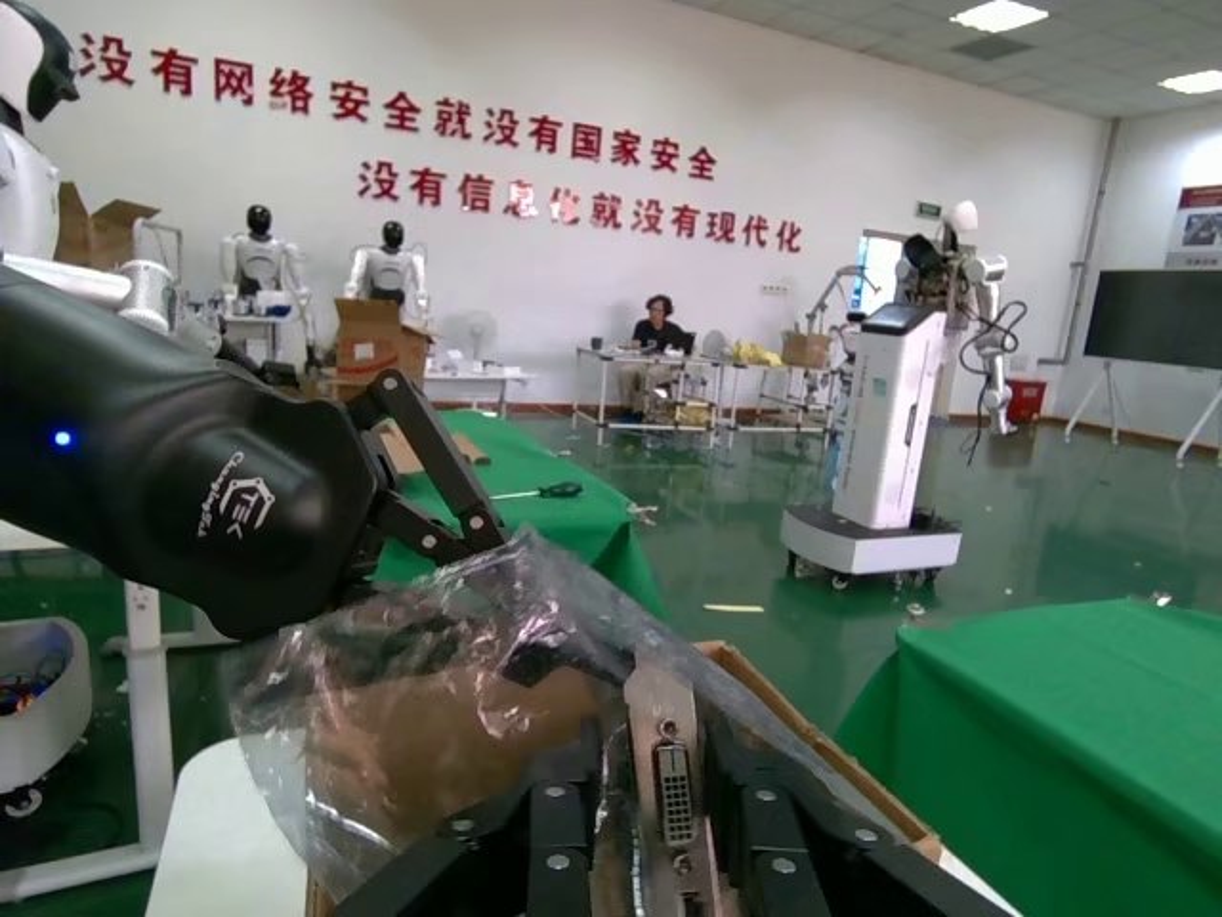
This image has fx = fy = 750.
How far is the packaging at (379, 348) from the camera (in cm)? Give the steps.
Real span ≈ 41.0 cm
Edges: (337, 348), (429, 350)
Span in the image = √((429 - 337)² + (350 - 348)²) = 92 px
Depth = focal length · real span / span in the image = 750 · 41.0 / 92 = 334.2 cm
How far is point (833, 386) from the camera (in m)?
6.39
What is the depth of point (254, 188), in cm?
511.0
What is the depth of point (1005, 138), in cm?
699.2
